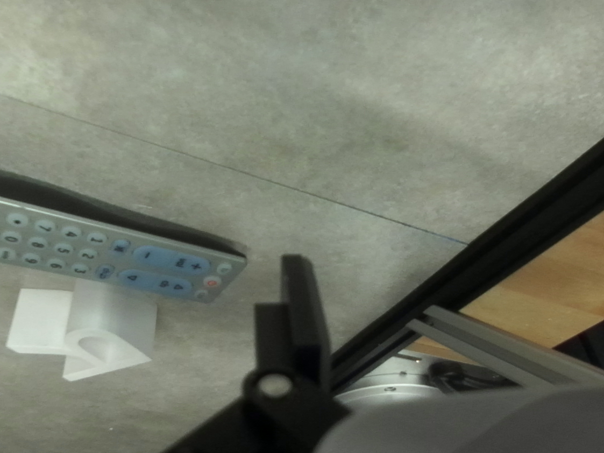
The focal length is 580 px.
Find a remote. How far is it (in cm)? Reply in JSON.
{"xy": [8, 220], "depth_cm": 26.5}
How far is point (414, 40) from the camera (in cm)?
22.4
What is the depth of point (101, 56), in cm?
22.7
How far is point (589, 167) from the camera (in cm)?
27.2
